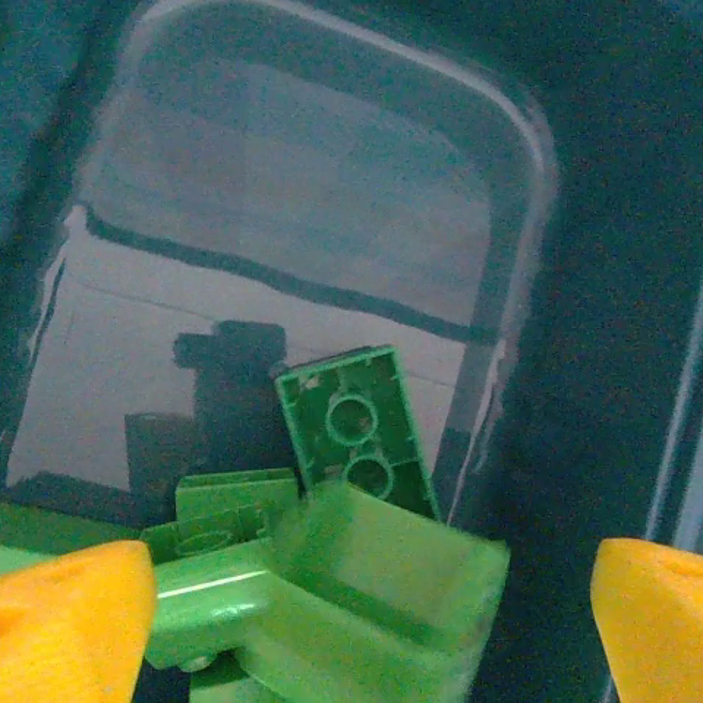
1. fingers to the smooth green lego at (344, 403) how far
around 6.0 cm
